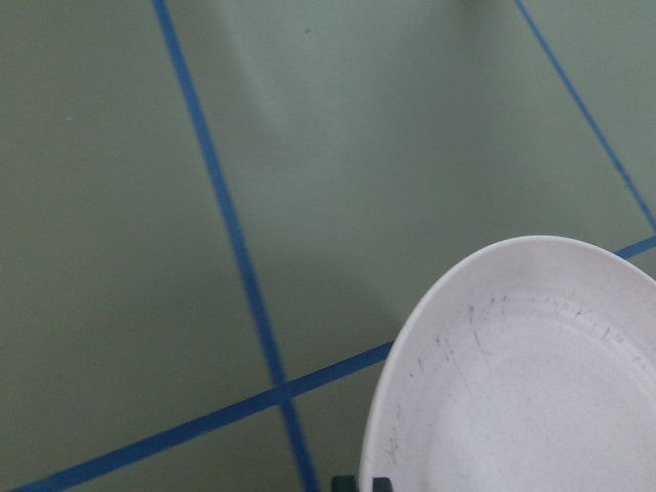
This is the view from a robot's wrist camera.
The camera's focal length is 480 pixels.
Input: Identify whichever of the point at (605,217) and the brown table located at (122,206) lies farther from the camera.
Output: point at (605,217)
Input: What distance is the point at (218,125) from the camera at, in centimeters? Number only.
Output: 35
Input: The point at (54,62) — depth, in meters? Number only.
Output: 0.33
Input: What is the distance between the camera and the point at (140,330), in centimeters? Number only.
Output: 29
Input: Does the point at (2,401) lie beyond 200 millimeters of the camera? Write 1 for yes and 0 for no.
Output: 1
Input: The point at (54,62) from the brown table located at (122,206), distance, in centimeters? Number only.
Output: 12
